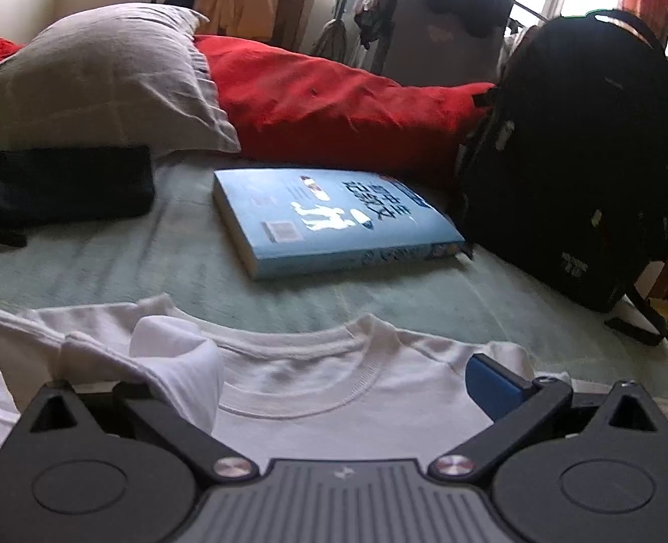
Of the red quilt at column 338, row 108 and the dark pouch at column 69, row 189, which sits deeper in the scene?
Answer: The red quilt.
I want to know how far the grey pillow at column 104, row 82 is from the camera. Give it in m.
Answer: 0.358m.
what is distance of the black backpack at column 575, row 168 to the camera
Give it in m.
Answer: 0.421m.
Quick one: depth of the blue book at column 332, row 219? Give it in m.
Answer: 0.396m.
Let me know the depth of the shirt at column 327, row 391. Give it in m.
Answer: 0.238m.
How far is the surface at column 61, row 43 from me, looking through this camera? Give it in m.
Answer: 0.370m.
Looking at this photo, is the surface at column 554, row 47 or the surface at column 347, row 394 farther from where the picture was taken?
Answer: The surface at column 554, row 47.
